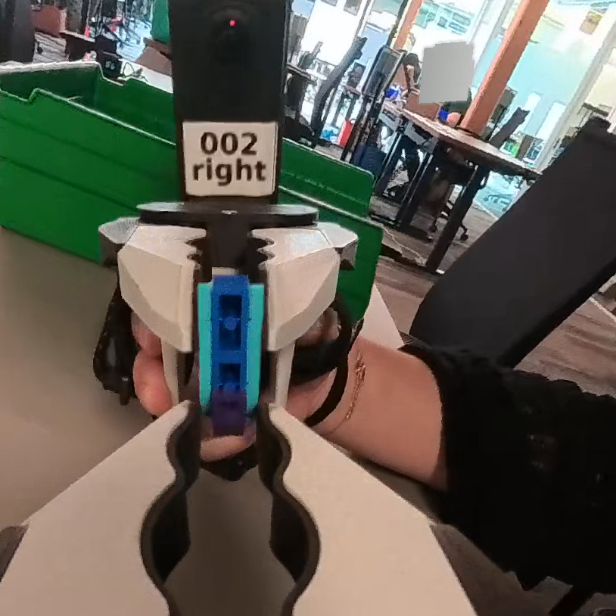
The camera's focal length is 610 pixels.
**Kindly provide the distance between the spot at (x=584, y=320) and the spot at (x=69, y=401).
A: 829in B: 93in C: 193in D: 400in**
C

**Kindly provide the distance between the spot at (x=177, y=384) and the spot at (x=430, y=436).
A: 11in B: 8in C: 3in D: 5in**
B

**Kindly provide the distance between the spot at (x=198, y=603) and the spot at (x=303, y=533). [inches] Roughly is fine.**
6in

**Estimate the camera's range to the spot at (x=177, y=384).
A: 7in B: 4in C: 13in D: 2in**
A

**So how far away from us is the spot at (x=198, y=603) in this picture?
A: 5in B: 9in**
B

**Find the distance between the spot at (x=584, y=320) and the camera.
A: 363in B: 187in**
B

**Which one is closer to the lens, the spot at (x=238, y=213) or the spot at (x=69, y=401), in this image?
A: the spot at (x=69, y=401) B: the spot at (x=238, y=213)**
B

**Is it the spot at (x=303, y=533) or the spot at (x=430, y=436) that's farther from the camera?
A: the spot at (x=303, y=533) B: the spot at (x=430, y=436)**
B

